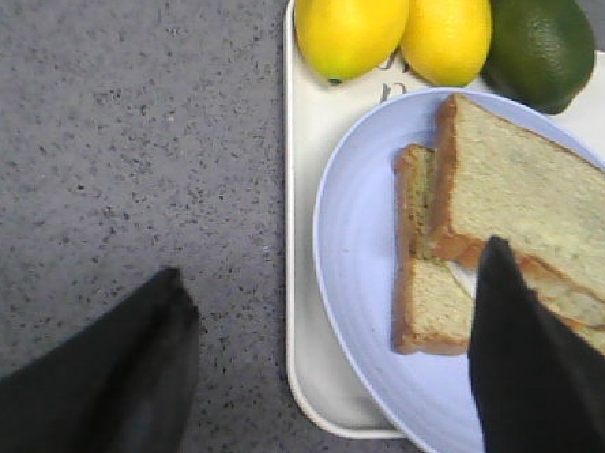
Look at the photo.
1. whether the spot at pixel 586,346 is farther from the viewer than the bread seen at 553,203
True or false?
false
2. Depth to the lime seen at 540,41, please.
38 cm from the camera.
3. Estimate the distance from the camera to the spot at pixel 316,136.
Depth: 37 cm.
